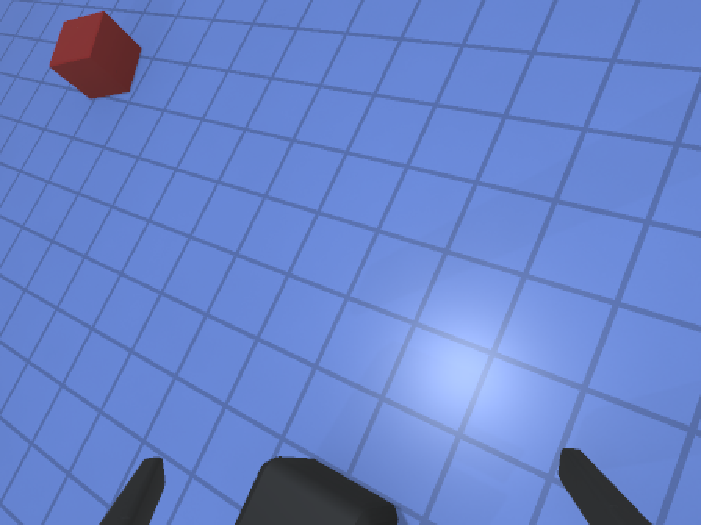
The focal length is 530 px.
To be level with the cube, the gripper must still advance 0.157 m.
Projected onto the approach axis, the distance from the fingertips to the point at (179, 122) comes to 0.144 m.
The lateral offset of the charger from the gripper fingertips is 0.012 m left.
